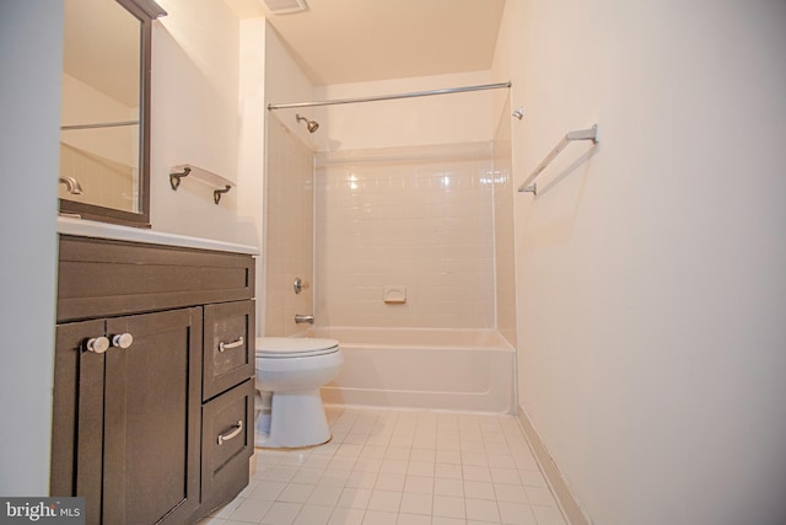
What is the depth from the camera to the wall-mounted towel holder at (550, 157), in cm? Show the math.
Edges: (518, 192), (597, 125)
Real span parallel to the image plane: about 27.3 cm
Span in pixels = sqrt((597 - 518)^2 + (192 - 125)^2) = 104 px
Focal length: about 350 px
Depth = focal length * real span / span in pixels = 350 * 27.3 / 104 = 91.9 cm
